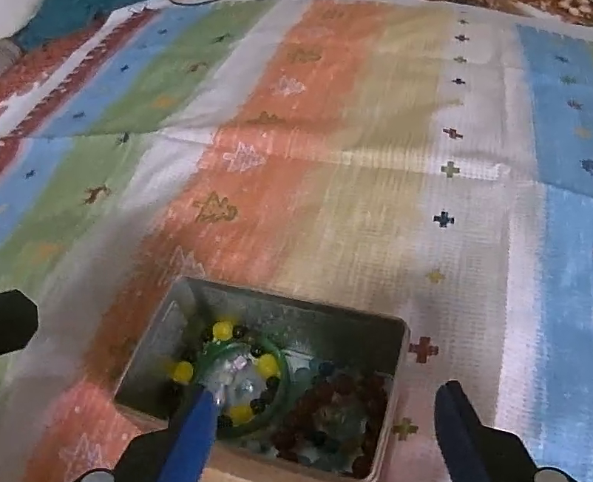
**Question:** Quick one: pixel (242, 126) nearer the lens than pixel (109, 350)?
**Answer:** no

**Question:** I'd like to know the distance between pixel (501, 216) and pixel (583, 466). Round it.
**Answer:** 20 cm

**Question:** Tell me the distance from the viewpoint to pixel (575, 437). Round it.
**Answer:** 22 cm

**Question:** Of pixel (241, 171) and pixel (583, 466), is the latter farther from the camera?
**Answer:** no

